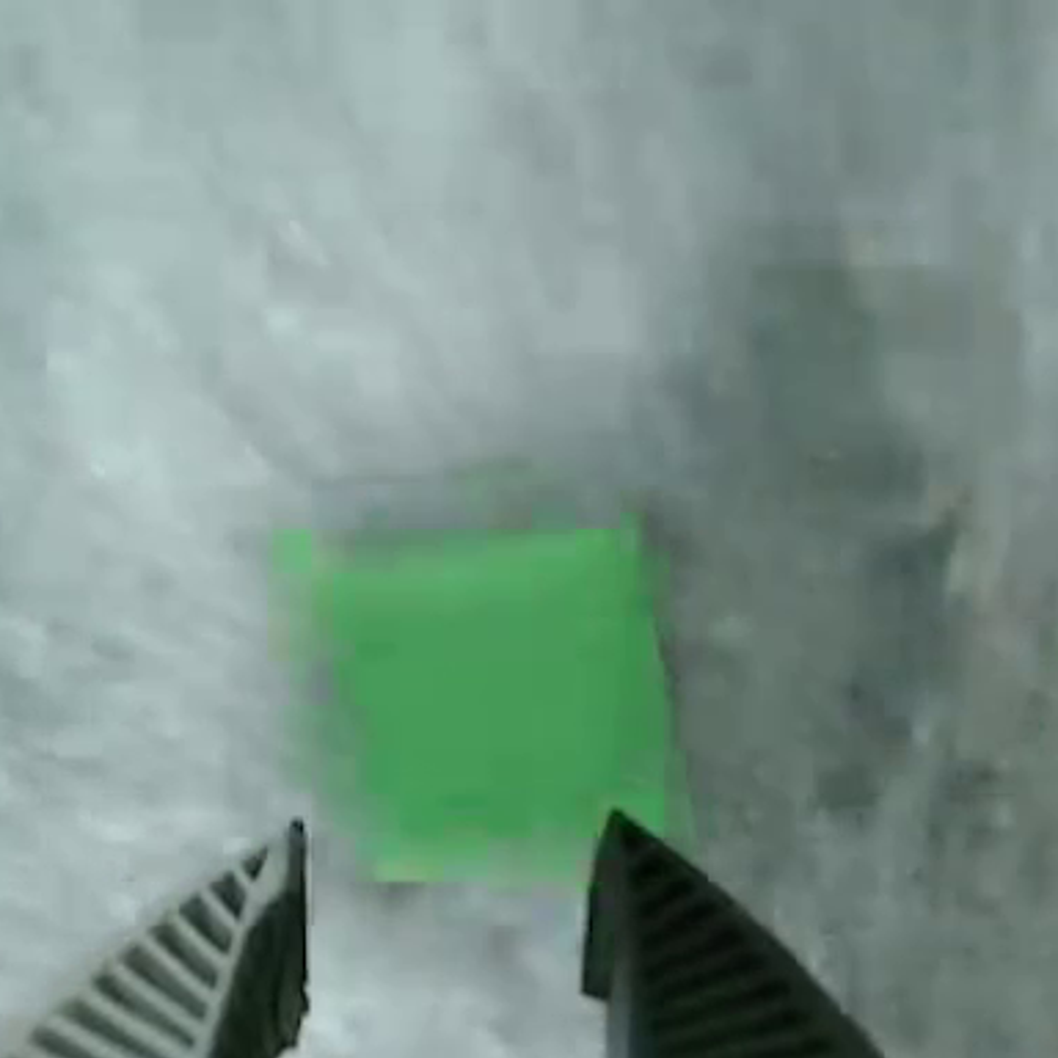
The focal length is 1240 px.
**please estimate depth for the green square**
Roughly 5.5 in

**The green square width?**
Roughly 1.6 in

